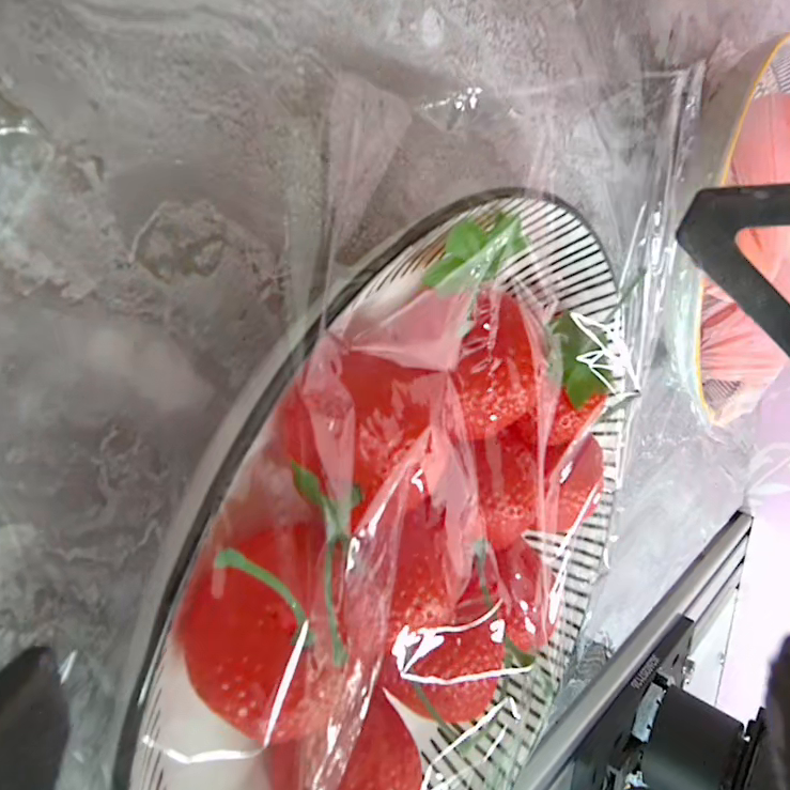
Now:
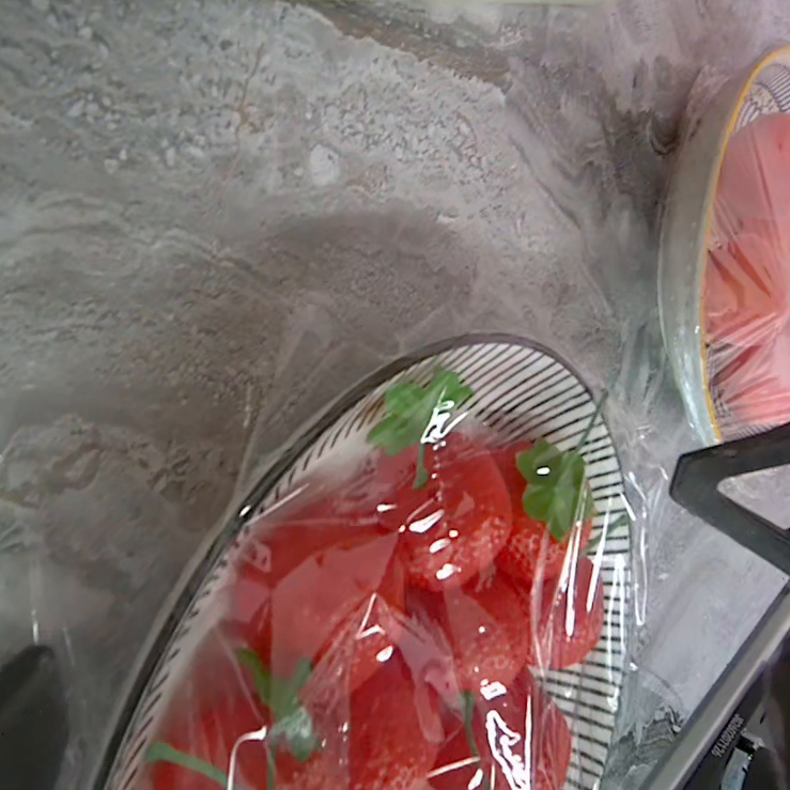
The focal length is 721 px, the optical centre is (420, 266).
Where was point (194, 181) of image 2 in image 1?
[333, 5]
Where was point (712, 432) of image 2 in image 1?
[694, 376]
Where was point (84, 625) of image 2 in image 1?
[187, 410]
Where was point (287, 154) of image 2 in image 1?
[406, 6]
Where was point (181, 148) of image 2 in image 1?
out of view
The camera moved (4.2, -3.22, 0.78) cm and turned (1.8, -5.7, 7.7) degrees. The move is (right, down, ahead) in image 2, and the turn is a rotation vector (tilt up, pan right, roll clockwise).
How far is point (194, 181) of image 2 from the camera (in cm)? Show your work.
In image 1: (333, 5)
Lens distortion: small, but non-square pixels can throw off triangulation
Depth by eye ≈ 16.8 cm
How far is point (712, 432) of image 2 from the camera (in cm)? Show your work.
In image 1: (694, 376)
Lens distortion: small, but non-square pixels can throw off triangulation
Depth by eye ≈ 33.1 cm
